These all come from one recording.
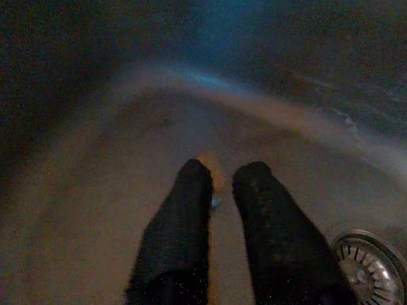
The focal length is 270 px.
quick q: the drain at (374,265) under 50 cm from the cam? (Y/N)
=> Y.
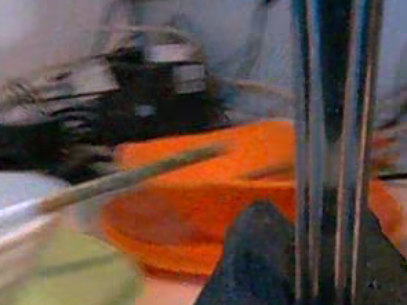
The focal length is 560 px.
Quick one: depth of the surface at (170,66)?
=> 68.8 cm.
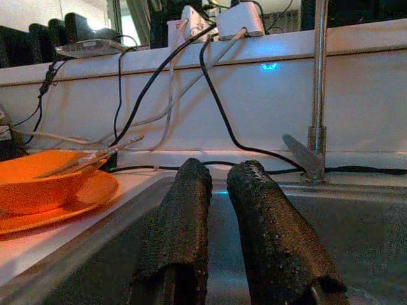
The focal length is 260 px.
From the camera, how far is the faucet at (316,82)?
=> 36.5 cm.
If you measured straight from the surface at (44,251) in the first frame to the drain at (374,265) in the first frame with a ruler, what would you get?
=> 30.9 cm.
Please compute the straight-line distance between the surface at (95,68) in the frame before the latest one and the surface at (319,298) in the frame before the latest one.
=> 67.3 cm.
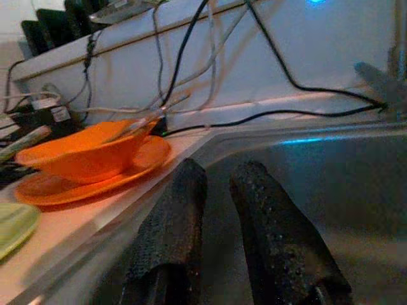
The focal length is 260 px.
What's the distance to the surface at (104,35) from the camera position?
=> 51.9 cm.
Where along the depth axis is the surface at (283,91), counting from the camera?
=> 42.1 cm.
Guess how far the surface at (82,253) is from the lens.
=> 20.2 cm.
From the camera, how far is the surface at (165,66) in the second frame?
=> 68.8 cm.
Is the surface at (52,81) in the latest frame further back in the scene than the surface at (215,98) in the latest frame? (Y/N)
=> Y.
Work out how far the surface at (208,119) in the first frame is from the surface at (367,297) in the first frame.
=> 23.4 cm.
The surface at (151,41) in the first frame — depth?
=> 28.8 cm.
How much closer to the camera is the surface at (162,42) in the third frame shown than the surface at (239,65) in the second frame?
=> 17.8 cm.
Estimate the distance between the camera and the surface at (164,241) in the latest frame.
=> 6.1 cm.
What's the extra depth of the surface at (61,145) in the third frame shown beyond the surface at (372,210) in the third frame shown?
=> 25.6 cm.
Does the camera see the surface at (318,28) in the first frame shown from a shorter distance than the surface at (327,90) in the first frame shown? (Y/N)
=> Y.
